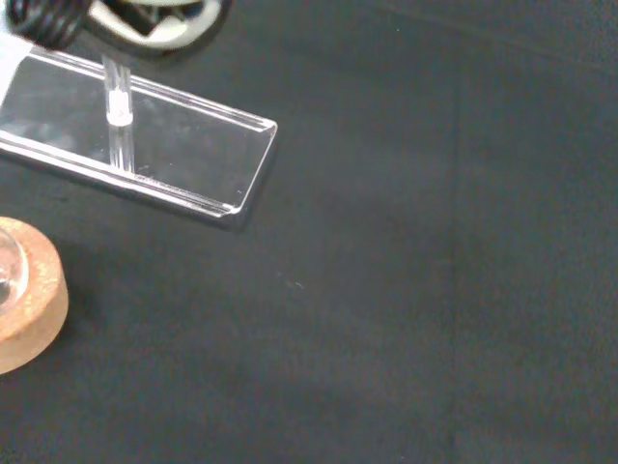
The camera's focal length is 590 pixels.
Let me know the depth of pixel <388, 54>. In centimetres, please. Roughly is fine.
53 cm
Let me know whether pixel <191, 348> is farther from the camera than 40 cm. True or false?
False
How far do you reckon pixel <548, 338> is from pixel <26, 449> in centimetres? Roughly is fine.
29 cm
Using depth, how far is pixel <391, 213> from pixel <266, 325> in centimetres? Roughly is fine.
13 cm
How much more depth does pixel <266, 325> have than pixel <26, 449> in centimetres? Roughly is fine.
6 cm
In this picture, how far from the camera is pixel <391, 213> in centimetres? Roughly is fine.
40 cm
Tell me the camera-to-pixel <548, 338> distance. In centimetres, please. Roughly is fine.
36 cm
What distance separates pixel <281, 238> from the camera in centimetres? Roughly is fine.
37 cm
